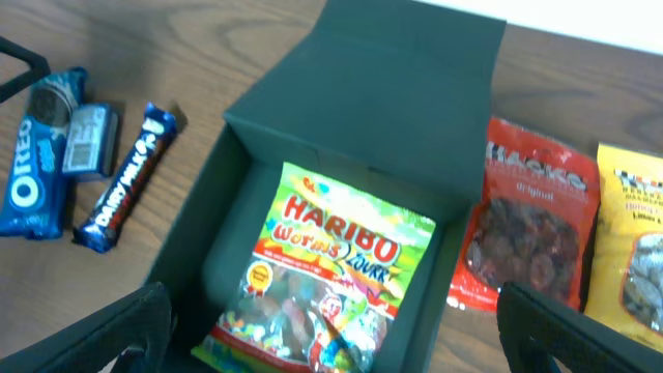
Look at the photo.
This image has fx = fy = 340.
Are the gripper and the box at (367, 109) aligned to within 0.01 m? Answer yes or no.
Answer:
no
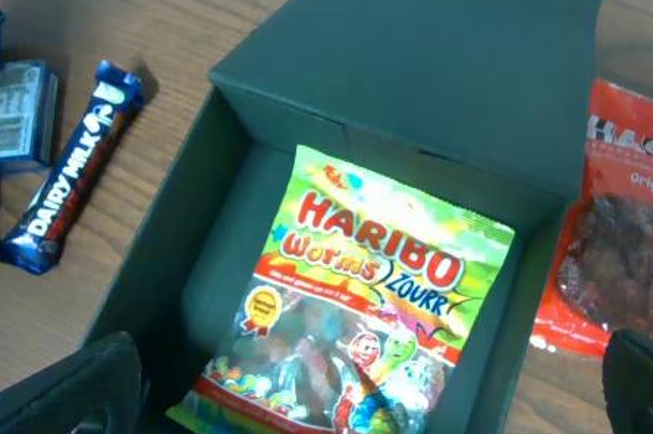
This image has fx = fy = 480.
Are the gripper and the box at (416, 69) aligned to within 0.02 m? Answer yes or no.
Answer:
no
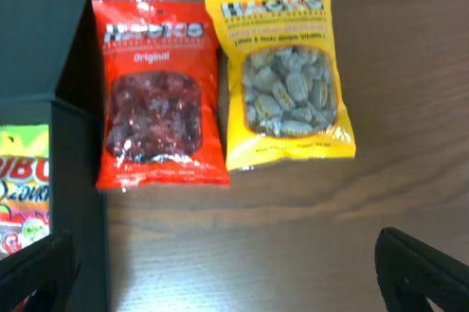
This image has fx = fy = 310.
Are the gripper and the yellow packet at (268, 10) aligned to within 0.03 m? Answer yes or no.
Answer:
no
